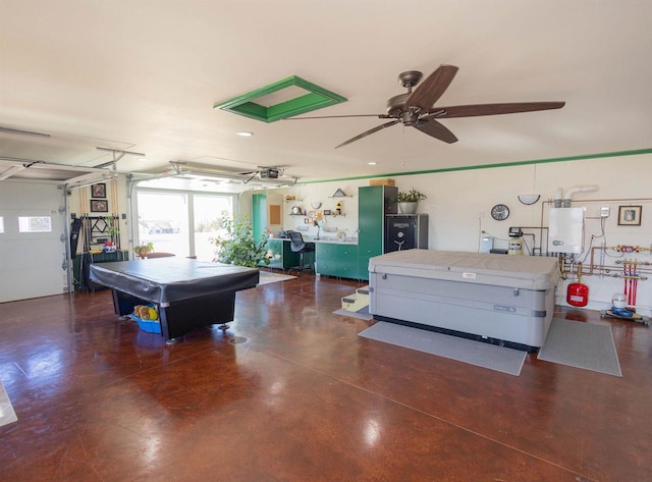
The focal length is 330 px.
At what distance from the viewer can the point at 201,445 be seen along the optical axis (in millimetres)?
2205

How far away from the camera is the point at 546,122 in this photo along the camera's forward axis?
3502 mm

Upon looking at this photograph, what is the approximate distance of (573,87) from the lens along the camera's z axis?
8.35ft

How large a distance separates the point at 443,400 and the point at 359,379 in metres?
0.75

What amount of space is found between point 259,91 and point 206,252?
24.3 ft

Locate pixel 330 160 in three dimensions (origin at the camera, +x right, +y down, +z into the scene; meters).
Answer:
(0.08, -1.40, 5.74)

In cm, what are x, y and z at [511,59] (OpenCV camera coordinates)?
(119, -116, 211)

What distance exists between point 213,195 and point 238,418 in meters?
7.71

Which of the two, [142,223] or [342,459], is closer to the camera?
[342,459]

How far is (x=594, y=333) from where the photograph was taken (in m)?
4.20

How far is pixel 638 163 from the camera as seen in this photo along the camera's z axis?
16.1 ft

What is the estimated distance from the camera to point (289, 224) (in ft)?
31.9

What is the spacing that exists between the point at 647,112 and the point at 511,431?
3.22 meters

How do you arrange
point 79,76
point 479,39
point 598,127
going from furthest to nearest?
point 598,127
point 79,76
point 479,39

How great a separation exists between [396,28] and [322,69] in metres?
0.64

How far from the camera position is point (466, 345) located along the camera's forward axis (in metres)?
3.86

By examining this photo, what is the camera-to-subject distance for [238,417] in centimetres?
251

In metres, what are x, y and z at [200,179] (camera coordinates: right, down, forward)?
(-2.54, -1.23, 6.66)

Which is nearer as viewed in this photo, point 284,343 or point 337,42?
point 337,42

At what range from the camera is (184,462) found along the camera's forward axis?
206 cm

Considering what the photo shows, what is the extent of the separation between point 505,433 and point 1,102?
474 cm

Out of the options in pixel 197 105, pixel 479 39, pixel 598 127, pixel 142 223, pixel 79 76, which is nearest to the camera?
pixel 479 39

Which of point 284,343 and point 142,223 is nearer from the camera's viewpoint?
point 284,343
